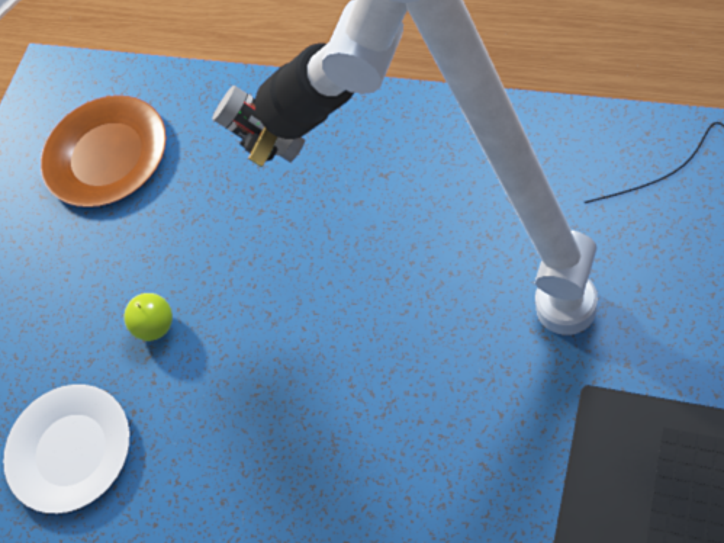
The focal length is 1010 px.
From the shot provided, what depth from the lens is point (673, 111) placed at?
1.295m

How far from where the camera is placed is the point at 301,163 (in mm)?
1362

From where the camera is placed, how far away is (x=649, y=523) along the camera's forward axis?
1.056m

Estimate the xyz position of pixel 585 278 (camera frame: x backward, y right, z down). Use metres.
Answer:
(-1.077, 0.237, 0.007)

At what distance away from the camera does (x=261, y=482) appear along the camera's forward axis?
3.819 ft

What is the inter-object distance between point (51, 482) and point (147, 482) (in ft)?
0.396

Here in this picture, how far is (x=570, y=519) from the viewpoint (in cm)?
107.2

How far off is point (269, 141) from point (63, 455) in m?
0.501

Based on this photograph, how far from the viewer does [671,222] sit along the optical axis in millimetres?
1223

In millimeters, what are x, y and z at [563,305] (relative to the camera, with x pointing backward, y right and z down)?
(-1143, 227, 38)

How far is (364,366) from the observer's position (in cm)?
120.8

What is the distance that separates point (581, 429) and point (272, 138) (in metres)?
0.465

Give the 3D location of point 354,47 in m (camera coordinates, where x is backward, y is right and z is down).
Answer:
(-0.818, -0.006, -0.181)

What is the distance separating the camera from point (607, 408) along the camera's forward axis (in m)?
1.120

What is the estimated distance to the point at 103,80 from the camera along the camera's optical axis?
1.496 metres
